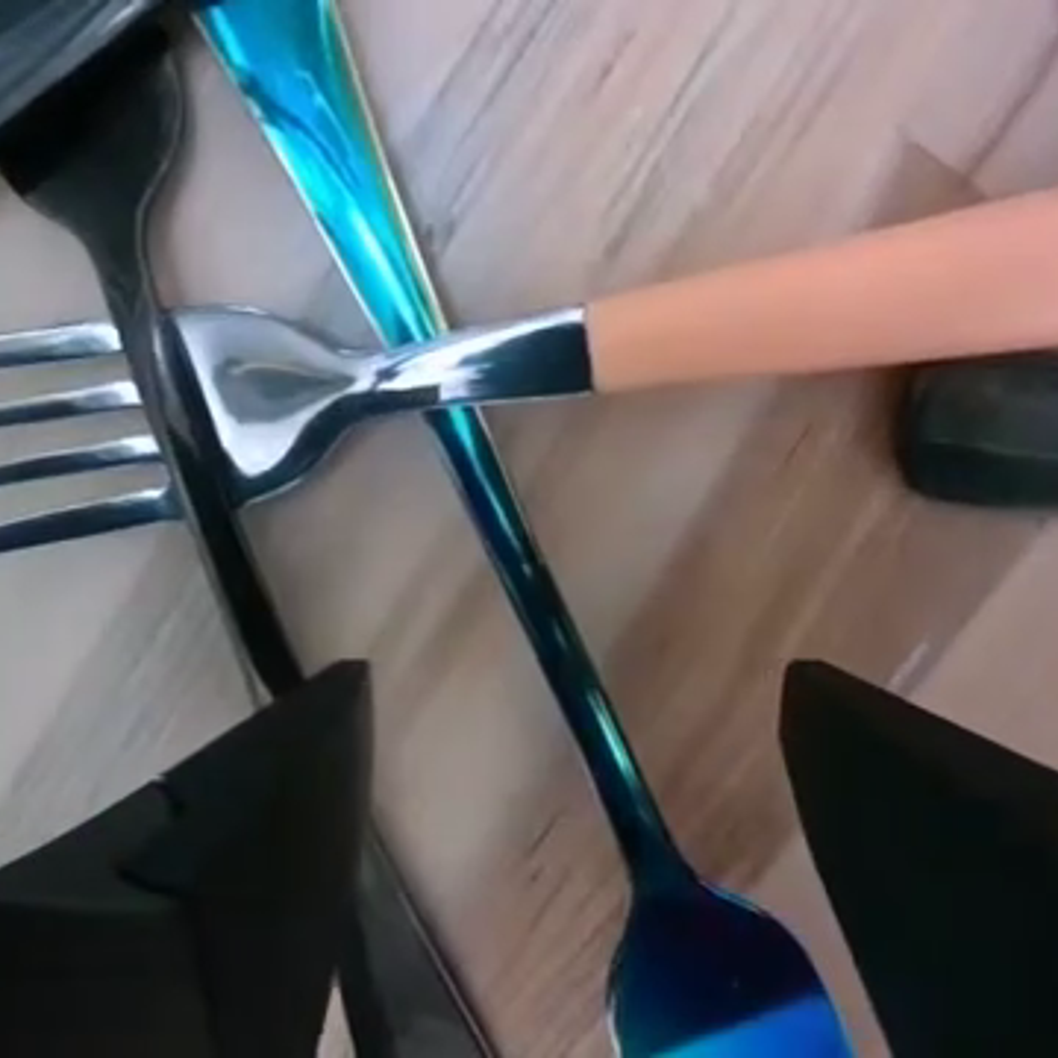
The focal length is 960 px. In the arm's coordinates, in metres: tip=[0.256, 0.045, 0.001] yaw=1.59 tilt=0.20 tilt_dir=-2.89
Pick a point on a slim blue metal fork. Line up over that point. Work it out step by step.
Slim blue metal fork: pixel (465, 471)
Where the gripper would land: (576, 682)
Gap right in the picture ≈ -0.013 m
Gap up in the picture ≈ 0.026 m
Picture right, in the arm's axes = (cos(yaw), sin(yaw)) = (cos(1.59), sin(1.59)) = (-0.019, 1.000)
Picture up, in the arm's axes = (-sin(yaw), cos(yaw)) = (-1.000, -0.019)
Move = gap right · picture right + gap up · picture up = -0.013 · (-0.019, 1.000) + 0.026 · (-1.000, -0.019) = (-0.026, -0.013) m
New position = tip + move = (0.256, 0.045) + (-0.026, -0.013) = (0.230, 0.032) m
Length of the move = √((-0.026)² + (-0.013)²) = 0.029 m
Lined up to begin with (within 0.02 m)? 0.029 ≥ 0.02, so no
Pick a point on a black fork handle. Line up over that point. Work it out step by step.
Black fork handle: pixel (195, 471)
Where the gripper would land: (576, 682)
Gap right in the picture ≈ -0.048 m
Gap up in the picture ≈ 0.026 m
Picture right, in the arm's axes = (cos(yaw), sin(yaw)) = (cos(1.59), sin(1.59)) = (-0.019, 1.000)
Picture up, in the arm's axes = (-sin(yaw), cos(yaw)) = (-1.000, -0.019)
Move = gap right · picture right + gap up · picture up = -0.048 · (-0.019, 1.000) + 0.026 · (-1.000, -0.019) = (-0.025, -0.048) m
New position = tip + move = (0.256, 0.045) + (-0.025, -0.048) = (0.231, -0.003) m
Length of the move = √((-0.025)² + (-0.048)²) = 0.054 m
Lined up to begin with (within 0.02 m)? 0.054 ≥ 0.02, so no
